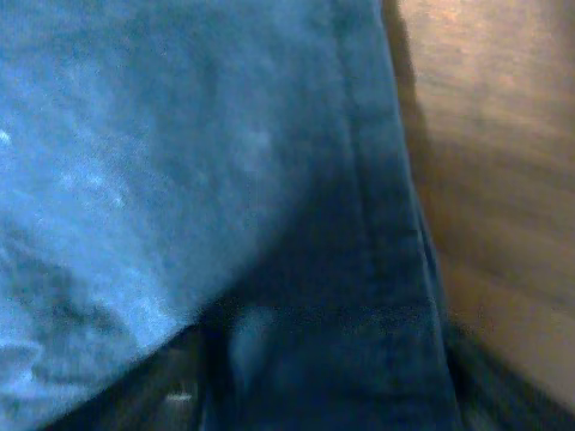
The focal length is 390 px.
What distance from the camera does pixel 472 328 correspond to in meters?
0.093

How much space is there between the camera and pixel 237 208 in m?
0.101

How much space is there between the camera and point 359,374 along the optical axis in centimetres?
9.3

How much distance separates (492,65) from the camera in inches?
3.40

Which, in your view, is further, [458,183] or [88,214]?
[88,214]

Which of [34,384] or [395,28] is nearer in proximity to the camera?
[395,28]

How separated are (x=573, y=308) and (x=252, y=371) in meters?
0.079

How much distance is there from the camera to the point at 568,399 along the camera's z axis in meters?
0.088

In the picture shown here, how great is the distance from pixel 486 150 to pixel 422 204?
2.0 cm

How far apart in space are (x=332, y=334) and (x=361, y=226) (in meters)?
0.027

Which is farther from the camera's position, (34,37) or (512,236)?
(34,37)

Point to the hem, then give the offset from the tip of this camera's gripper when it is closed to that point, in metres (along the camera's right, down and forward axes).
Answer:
(370, 180), offset (0.013, -0.043, -0.002)

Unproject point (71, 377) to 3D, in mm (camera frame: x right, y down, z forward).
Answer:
(-64, 49, 121)

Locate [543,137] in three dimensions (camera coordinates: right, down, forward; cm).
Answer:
(5.9, -1.8, 8.5)

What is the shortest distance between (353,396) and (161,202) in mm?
70

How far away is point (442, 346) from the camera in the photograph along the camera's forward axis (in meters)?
0.084

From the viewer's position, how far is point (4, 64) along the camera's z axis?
4.62 inches

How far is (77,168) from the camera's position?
0.371 ft
